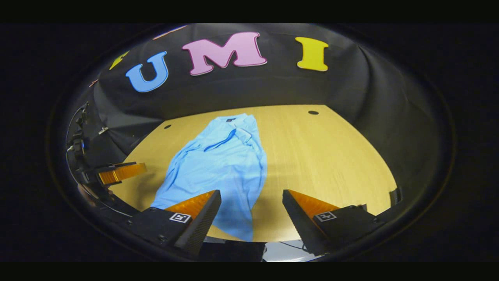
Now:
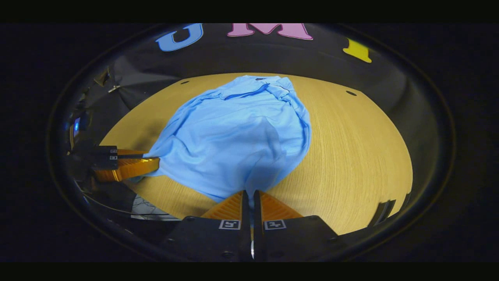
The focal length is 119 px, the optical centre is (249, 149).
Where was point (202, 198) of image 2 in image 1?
hidden
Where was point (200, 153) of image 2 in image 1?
hidden
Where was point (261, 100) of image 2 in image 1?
[231, 148]
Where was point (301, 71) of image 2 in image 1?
[265, 100]
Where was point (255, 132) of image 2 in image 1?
[228, 178]
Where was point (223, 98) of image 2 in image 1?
[202, 149]
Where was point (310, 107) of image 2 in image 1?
[270, 143]
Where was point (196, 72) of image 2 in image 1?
[174, 114]
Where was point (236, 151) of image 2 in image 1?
hidden
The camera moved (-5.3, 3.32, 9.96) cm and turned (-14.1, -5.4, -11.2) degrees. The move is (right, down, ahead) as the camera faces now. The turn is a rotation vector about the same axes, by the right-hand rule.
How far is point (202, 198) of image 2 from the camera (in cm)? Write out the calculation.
Match in image 1: hidden, so can't triangulate
Estimated depth ≈ 15.7 cm
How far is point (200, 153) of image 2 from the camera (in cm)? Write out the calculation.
Match in image 1: hidden, so can't triangulate
Estimated depth ≈ 20.1 cm
